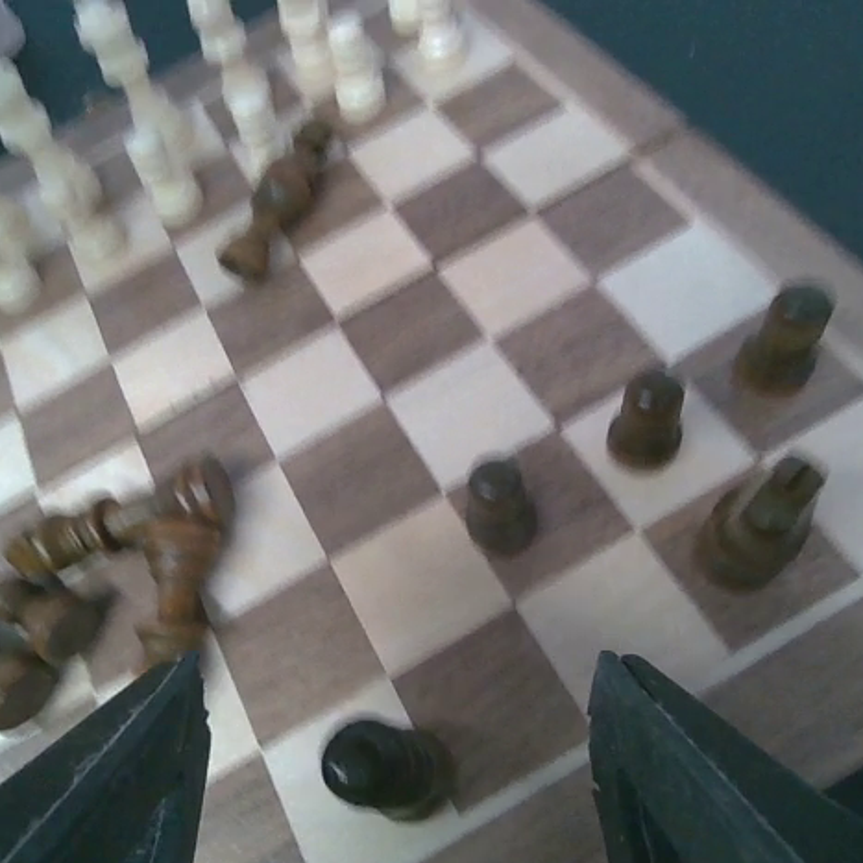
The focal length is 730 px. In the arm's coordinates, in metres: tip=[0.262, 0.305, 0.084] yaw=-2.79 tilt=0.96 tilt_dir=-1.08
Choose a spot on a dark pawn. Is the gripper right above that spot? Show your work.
Dark pawn: at (381, 765)
Where the gripper would land: (450, 742)
Error right in the picture ≈ -0.005 m
Error up in the picture ≈ -0.008 m
Picture right, in the arm's axes = (cos(yaw), sin(yaw)) = (cos(-2.79), sin(-2.79)) = (-0.939, -0.344)
Picture up, in the arm's axes = (-sin(yaw), cos(yaw)) = (0.344, -0.939)
Move = error right · picture right + error up · picture up = -0.005 · (-0.939, -0.344) + (-0.008) · (0.344, -0.939) = (0.002, 0.009) m
New position = tip + move = (0.262, 0.305) + (0.002, 0.009) = (0.264, 0.314) m
Length of the move = √(0.002² + 0.009²) = 0.009 m
Lined up (within 0.02 m)? 0.009 < 0.02, so yes
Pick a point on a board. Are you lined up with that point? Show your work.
Board: at (431, 409)
Where the gripper would land: (450, 742)
Error right in the picture ≈ -0.002 m
Error up in the picture ≈ 0.076 m
Picture right, in the arm's axes = (cos(yaw), sin(yaw)) = (cos(-2.79), sin(-2.79)) = (-0.939, -0.344)
Picture up, in the arm's axes = (-sin(yaw), cos(yaw)) = (0.344, -0.939)
Move = error right · picture right + error up · picture up = -0.002 · (-0.939, -0.344) + 0.076 · (0.344, -0.939) = (0.028, -0.071) m
New position = tip + move = (0.262, 0.305) + (0.028, -0.071) = (0.290, 0.234) m
Length of the move = √(0.028² + (-0.071)²) = 0.076 m
Lined up (within 0.02 m)? 0.076 ≥ 0.02, so no
